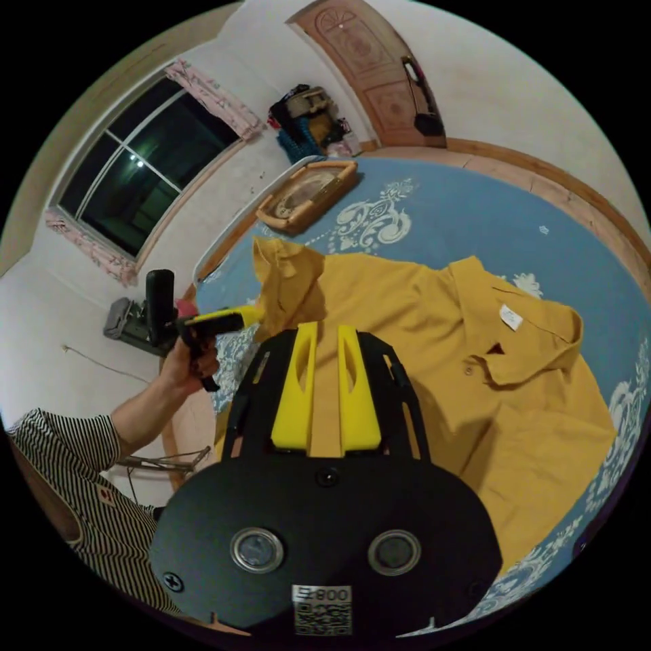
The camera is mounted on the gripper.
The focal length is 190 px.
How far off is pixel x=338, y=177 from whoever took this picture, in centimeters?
Approx. 62.6 centimeters.
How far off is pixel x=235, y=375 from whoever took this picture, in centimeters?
Approx. 58.7 centimeters.
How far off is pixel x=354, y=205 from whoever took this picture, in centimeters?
Approx. 63.0 centimeters.
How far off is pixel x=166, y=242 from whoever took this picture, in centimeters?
Approx. 241.4 centimeters.
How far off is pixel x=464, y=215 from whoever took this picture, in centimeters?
Approx. 38.6 centimeters.
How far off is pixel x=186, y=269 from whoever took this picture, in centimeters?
Approx. 290.6 centimeters.
